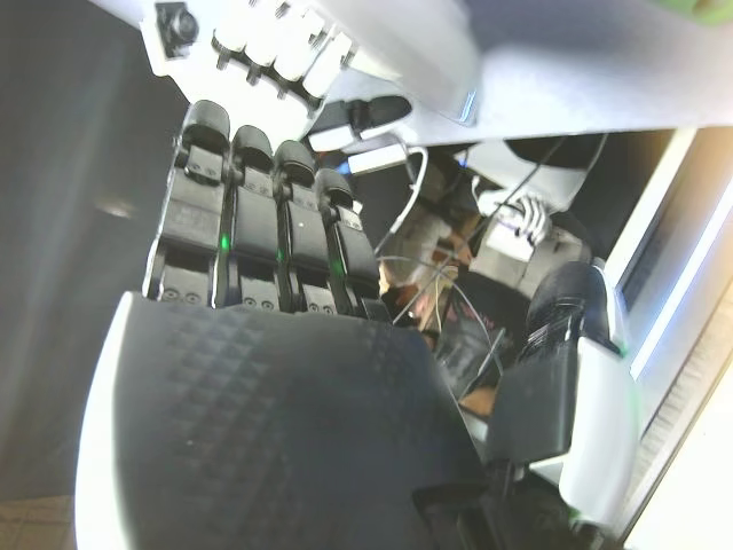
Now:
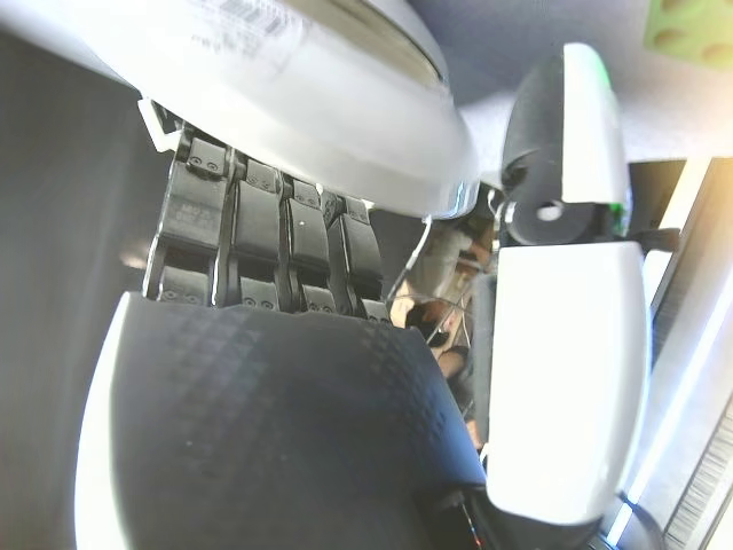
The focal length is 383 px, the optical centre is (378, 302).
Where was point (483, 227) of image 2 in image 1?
[465, 219]
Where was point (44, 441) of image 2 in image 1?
[1, 382]
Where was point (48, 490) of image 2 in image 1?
[2, 434]
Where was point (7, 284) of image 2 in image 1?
out of view
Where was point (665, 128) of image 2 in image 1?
[663, 94]
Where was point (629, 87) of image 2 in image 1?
[637, 46]
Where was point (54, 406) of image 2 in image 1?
[15, 346]
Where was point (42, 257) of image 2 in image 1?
[14, 188]
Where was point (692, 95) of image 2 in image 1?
[693, 58]
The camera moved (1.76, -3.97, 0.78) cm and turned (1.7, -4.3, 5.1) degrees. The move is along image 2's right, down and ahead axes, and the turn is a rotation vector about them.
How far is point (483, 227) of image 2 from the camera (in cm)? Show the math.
Same point in image 1: (465, 219)
Lens distortion: small
Without the rotation = (465, 219) rotated by (-1.7, 4.3, -5.1) degrees = (488, 221)
Disparity in y = 221 − 227 = -6 px, too small to triangulate
Depth by eye ≈ 181.4 cm
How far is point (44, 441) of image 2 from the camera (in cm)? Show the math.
Same point in image 1: (1, 382)
Lens distortion: too large to triangulate
Depth by eye ≈ 68.7 cm
